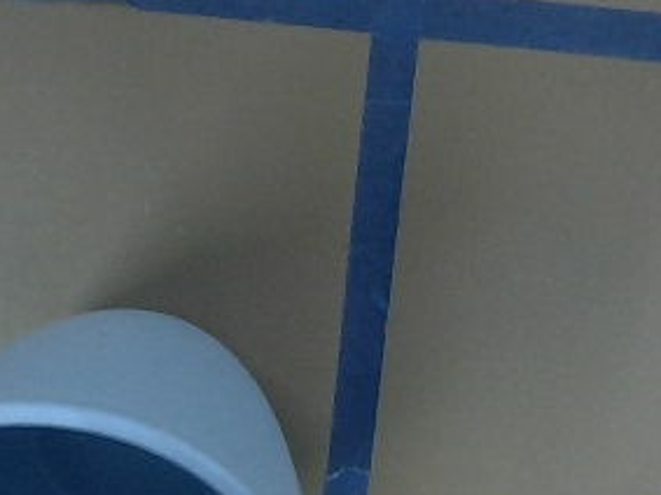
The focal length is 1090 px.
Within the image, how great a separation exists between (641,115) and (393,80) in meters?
0.053

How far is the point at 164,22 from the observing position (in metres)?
0.226

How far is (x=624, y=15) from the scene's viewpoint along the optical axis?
0.753 ft

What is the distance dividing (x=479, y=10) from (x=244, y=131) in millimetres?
54

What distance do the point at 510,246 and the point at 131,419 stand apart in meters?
0.123

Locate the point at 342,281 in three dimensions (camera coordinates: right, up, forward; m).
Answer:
(0.003, -0.007, 0.237)

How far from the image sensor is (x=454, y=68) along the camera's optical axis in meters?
0.230

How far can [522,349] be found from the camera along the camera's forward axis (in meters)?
0.241

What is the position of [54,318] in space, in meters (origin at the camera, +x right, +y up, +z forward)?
(-0.060, -0.016, 0.236)

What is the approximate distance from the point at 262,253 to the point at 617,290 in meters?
0.078

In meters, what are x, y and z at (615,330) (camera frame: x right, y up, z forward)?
(0.063, -0.018, 0.241)

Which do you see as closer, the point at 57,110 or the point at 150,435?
the point at 150,435

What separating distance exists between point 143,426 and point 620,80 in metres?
0.141

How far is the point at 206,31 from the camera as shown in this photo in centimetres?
22.7

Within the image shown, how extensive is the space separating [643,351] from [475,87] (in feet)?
0.228

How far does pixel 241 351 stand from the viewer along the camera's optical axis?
23.9 cm

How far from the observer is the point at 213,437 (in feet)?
0.485

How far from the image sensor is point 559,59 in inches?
9.08

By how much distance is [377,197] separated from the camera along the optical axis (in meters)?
0.234

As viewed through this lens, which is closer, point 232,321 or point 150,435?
point 150,435
